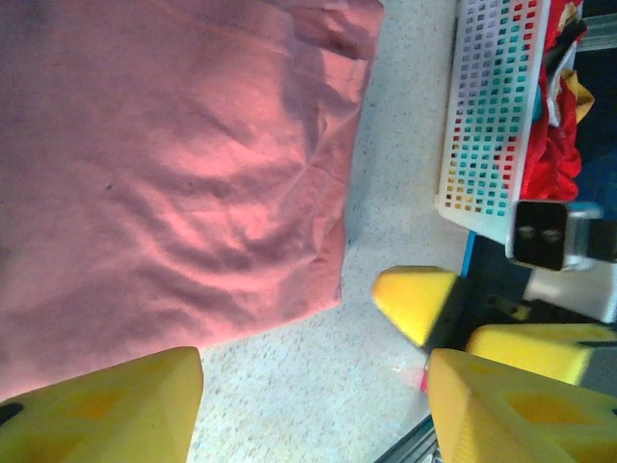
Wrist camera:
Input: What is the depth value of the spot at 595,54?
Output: 24.7 inches
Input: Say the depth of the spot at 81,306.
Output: 6.3 inches
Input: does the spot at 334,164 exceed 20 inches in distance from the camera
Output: no
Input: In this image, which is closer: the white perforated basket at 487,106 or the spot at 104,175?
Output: the spot at 104,175
